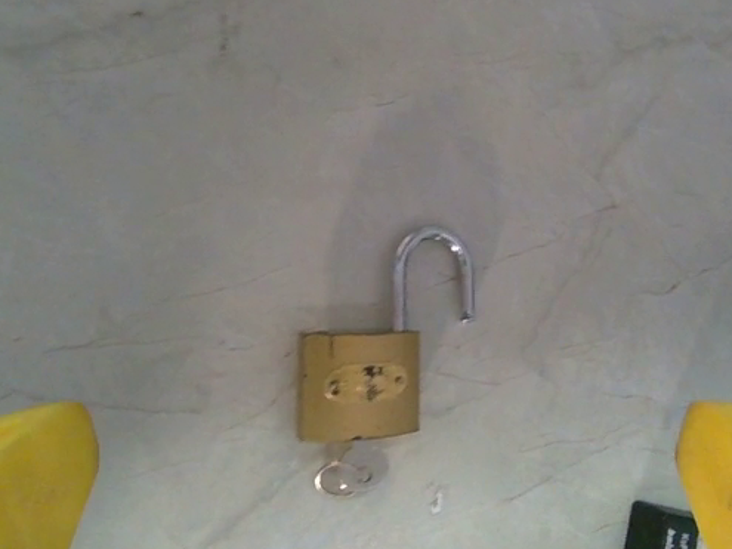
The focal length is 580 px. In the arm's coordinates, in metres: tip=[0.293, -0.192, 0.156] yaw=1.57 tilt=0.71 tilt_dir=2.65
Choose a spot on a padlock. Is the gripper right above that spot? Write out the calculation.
Padlock: pixel (358, 384)
Going straight down, the gripper lands at: (248, 362)
Error right in the image: about 0.038 m
Error up in the image: about -0.008 m
Image right, in the arm's axes = (cos(yaw), sin(yaw)) = (cos(1.57), sin(1.57)) = (0.001, 1.000)
Image up, in the arm's axes = (-sin(yaw), cos(yaw)) = (-1.000, 0.001)
Move = error right * image right + error up * image up = 0.038 * (0.001, 1.000) + (-0.008) * (-1.000, 0.001) = (0.008, 0.038) m
Goal = tip + move = (0.293, -0.192) + (0.008, 0.038) = (0.301, -0.154) m
Length of the move = sqrt(0.008^2 + 0.038^2) = 0.039 m
Lined up (within 0.02 m)? 0.039 >= 0.02, so no
